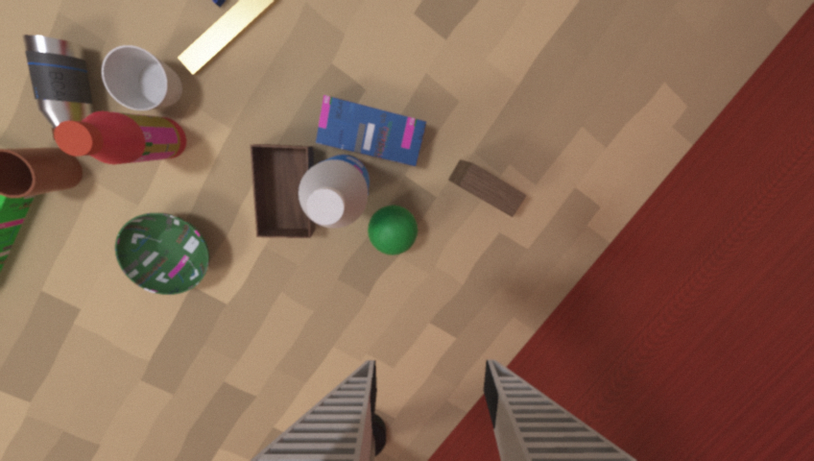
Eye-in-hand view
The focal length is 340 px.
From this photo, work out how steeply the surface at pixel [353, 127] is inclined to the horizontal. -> 0°
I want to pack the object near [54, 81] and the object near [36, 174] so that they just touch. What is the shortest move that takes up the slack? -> 0.018m
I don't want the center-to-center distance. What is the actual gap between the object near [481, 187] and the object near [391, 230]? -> 0.067m
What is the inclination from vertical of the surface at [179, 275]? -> 46°
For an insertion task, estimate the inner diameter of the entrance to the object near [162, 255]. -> 0.105m
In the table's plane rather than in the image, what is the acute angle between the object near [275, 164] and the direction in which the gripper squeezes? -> 87°
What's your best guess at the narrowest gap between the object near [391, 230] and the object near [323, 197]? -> 0.023m
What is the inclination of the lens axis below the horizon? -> 74°
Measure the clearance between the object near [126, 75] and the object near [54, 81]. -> 0.039m
